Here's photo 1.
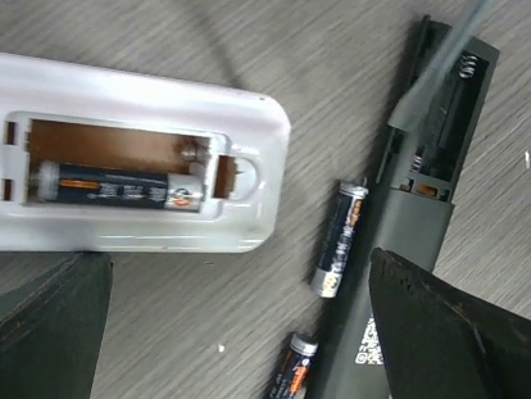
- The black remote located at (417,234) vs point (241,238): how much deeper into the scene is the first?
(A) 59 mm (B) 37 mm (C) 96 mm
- (B)
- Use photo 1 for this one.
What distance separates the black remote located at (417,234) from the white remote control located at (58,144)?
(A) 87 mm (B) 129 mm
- (B)
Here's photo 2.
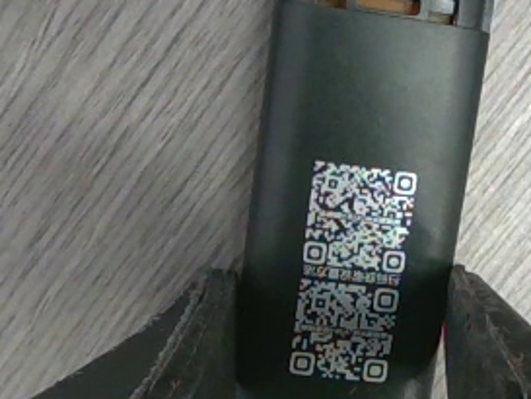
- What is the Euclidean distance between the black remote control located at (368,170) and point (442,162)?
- 14 mm.
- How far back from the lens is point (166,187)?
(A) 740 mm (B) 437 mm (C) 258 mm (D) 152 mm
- (D)
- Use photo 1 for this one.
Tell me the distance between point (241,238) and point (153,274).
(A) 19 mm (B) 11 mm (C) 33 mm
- (C)
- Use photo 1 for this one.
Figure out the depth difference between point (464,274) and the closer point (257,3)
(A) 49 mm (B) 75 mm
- (B)
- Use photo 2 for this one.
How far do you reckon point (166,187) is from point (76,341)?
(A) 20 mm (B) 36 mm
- (B)
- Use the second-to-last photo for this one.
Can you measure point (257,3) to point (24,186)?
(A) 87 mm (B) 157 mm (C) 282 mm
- (A)
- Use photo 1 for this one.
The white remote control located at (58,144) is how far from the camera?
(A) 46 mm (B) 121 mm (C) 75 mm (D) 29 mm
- (B)
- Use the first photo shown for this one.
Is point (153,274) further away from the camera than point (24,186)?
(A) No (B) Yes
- (B)
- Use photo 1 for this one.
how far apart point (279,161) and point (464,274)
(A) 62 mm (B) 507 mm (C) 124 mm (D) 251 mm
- (C)
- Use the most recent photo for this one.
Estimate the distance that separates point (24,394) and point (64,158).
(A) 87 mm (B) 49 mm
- (B)
